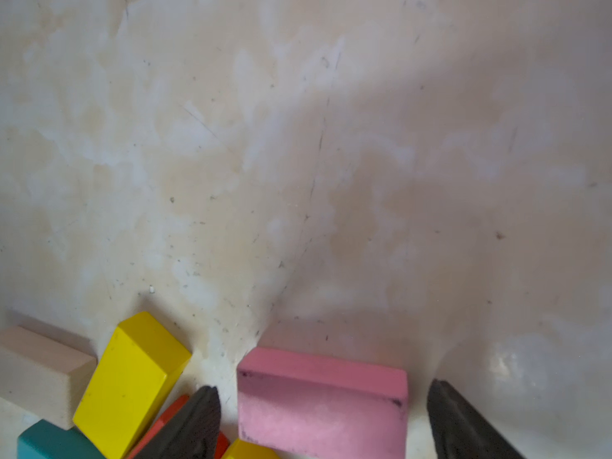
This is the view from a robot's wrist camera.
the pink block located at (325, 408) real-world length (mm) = 62
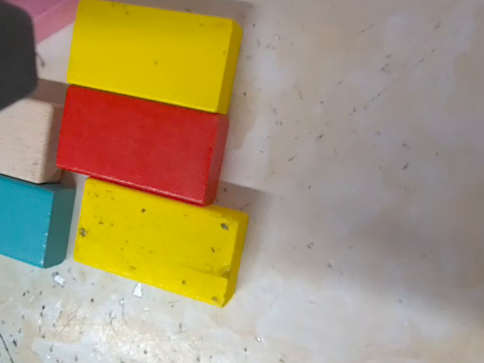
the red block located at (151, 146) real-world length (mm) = 63
